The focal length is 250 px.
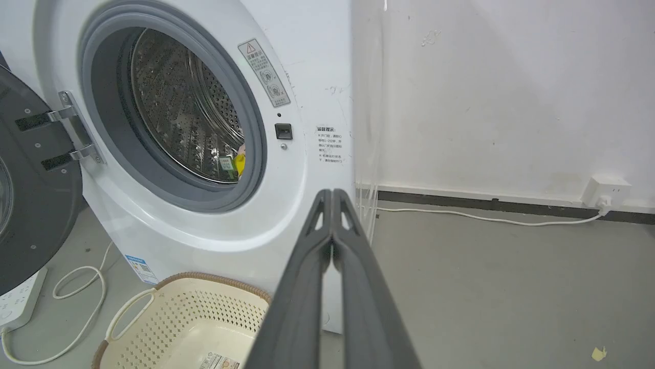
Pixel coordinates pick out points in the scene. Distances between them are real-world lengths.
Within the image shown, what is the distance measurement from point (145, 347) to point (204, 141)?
45.9cm

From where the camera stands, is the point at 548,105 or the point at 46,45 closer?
the point at 46,45

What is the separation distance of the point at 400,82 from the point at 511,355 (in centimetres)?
71.5

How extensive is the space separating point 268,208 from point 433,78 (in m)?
0.598

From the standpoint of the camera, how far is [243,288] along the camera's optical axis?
0.515 m

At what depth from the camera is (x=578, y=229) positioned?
0.749 metres

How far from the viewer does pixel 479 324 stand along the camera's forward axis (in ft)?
1.839

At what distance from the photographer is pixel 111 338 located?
43.8 cm

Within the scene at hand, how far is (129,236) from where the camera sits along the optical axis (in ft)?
1.890

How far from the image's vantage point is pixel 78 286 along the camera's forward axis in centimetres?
73.9

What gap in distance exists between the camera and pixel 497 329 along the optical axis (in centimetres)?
54.6

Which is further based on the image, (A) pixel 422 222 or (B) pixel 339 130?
(A) pixel 422 222

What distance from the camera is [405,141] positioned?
0.826 meters

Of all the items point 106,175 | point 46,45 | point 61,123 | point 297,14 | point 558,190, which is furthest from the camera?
point 558,190

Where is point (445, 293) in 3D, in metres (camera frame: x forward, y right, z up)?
(0.632, 0.305, -0.284)

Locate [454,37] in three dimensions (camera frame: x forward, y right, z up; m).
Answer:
(0.645, 0.337, 0.377)

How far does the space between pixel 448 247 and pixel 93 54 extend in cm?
90.3

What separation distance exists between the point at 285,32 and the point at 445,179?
759 millimetres

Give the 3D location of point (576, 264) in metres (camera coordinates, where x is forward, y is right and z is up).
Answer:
(0.655, 0.686, -0.224)

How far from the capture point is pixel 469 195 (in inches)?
33.19

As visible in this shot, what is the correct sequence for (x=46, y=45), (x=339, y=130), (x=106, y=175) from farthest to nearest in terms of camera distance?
(x=106, y=175), (x=46, y=45), (x=339, y=130)

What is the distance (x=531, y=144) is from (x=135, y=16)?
3.107ft

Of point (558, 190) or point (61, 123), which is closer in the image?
point (61, 123)
